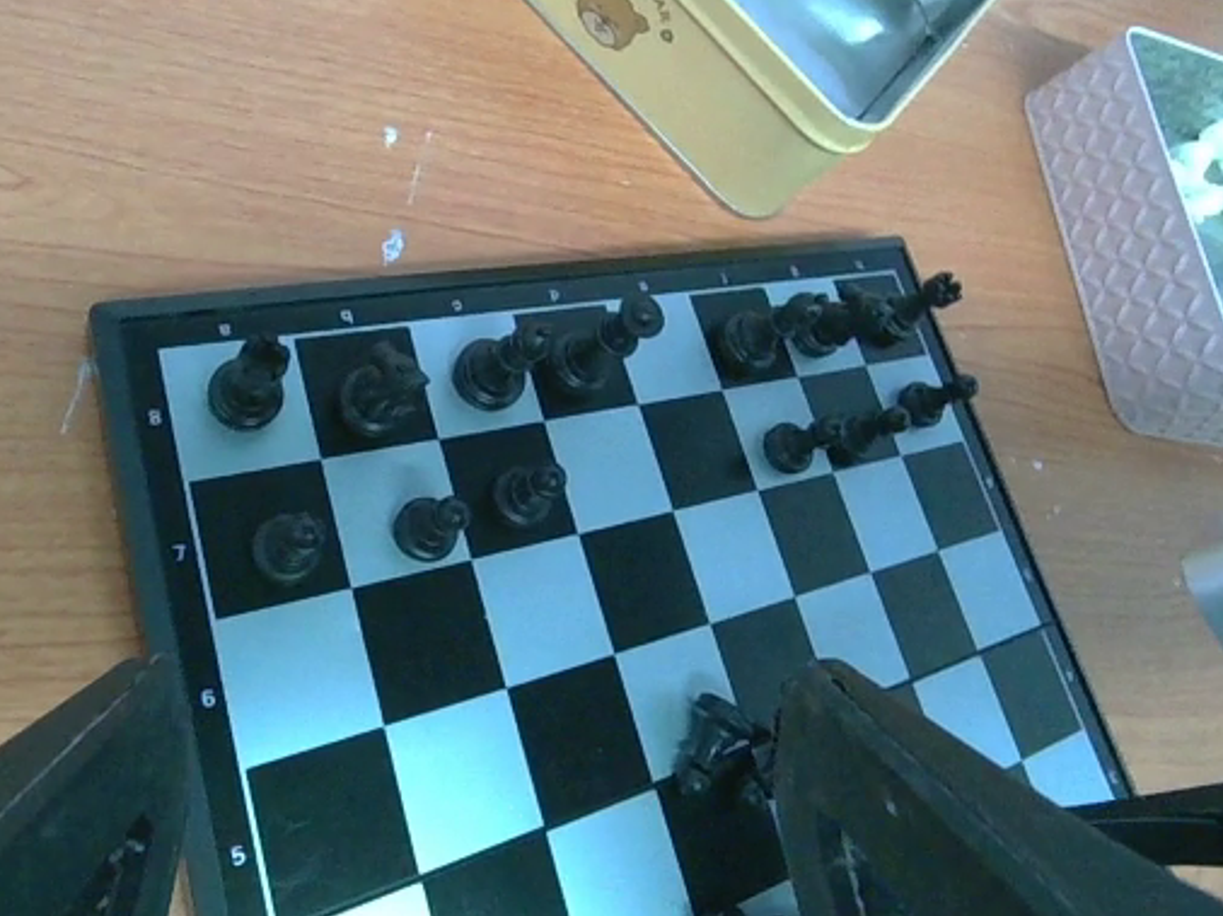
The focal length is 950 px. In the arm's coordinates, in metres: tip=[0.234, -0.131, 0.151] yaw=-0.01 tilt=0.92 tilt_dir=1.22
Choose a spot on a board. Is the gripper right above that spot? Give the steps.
Board: at (438, 743)
Going straight down, the gripper lands at: (246, 760)
Offset right in the image ≈ 0.043 m
Offset up in the image ≈ 0.004 m
Image right, in the arm's axes = (cos(yaw), sin(yaw)) = (cos(-0.01), sin(-0.01)) = (1.000, -0.010)
Image up, in the arm's axes = (-sin(yaw), cos(yaw)) = (0.010, 1.000)
Move = offset right × image right + offset up × image up = 0.043 × (1.000, -0.010) + 0.004 × (0.010, 1.000) = (0.043, 0.004) m
Target = tip + move = (0.234, -0.131) + (0.043, 0.004) = (0.277, -0.127) m
Length of the move = √(0.043² + 0.004²) = 0.043 m
Lined up (within 0.02 m)? 0.043 ≥ 0.02, so no
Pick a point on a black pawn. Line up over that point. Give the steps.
Black pawn: at (491, 368)
Going straight down, the gripper lands at: (246, 760)
Offset right in the image ≈ 0.051 m
Offset up in the image ≈ 0.096 m
Image right, in the arm's axes = (cos(yaw), sin(yaw)) = (cos(-0.01), sin(-0.01)) = (1.000, -0.010)
Image up, in the arm's axes = (-sin(yaw), cos(yaw)) = (0.010, 1.000)
Move = offset right × image right + offset up × image up = 0.051 × (1.000, -0.010) + 0.096 × (0.010, 1.000) = (0.052, 0.095) m
Target = tip + move = (0.234, -0.131) + (0.052, 0.095) = (0.286, -0.036) m
Length of the move = √(0.052² + 0.095²) = 0.108 m
Lined up to begin with (within 0.02 m)? 0.108 ≥ 0.02, so no
